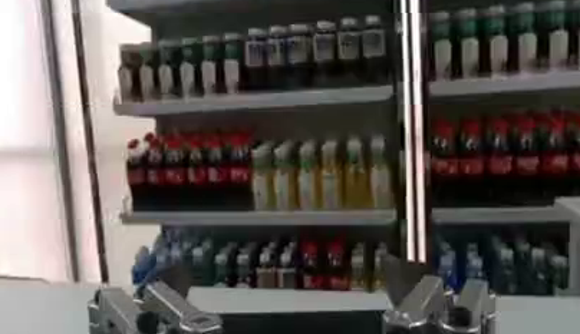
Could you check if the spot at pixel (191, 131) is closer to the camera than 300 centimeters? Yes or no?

yes

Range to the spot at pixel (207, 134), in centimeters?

About 163.4 centimeters.

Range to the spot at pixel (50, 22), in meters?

I'd estimate 2.219 meters.

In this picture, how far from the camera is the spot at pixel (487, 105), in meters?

About 1.559 meters.

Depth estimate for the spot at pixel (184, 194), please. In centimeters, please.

About 154.9 centimeters from the camera.

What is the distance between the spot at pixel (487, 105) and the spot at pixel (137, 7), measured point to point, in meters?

1.174 meters or so.

